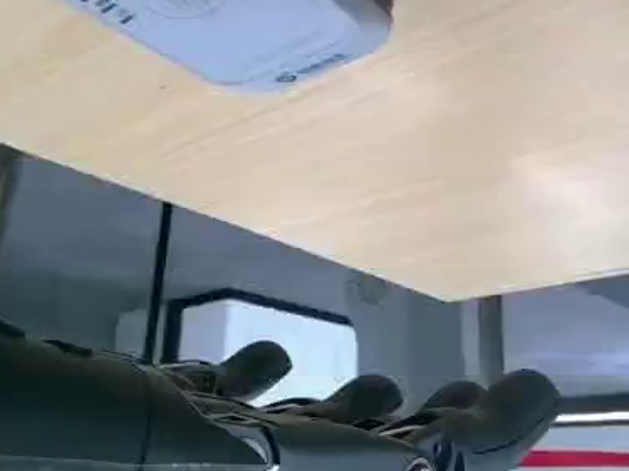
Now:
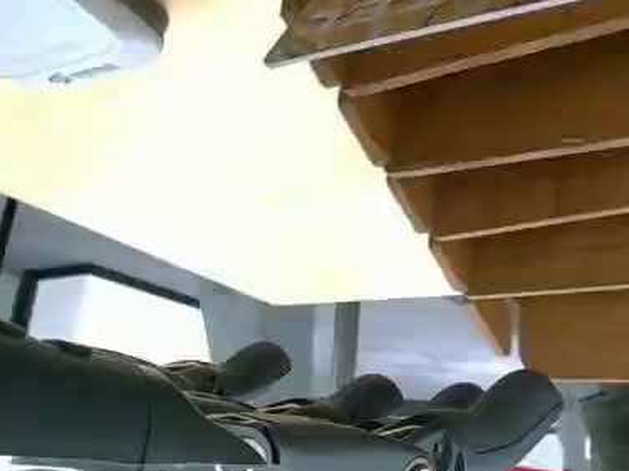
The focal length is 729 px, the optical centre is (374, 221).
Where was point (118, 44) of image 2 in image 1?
[353, 30]
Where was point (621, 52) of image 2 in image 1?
out of view
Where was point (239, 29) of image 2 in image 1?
[457, 3]
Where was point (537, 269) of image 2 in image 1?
out of view
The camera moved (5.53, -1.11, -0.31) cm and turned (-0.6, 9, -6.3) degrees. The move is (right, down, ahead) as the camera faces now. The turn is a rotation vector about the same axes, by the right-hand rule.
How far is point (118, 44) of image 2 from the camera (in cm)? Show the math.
In image 1: (353, 30)
Lens distortion: small
Corrected for the turn = (353, 30) rotated by (0.6, -9, 6.3) degrees = (259, 11)
Disparity in x = 259 - 118 = 141 px
Pixels from centre = 259 - 374 = -115 px
Depth = (focal length * move right - pixels from centre * move ahead) / disparity = (729 * 5.53 - (-115) * (-0.31)) / 141 = (4031.37 - 35.65) / 141 = 3995.72 / 141 = 28.3 cm
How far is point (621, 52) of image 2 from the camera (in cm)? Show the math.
In image 1: out of view, so can't triangulate
Depth by eye ≈ 16.4 cm
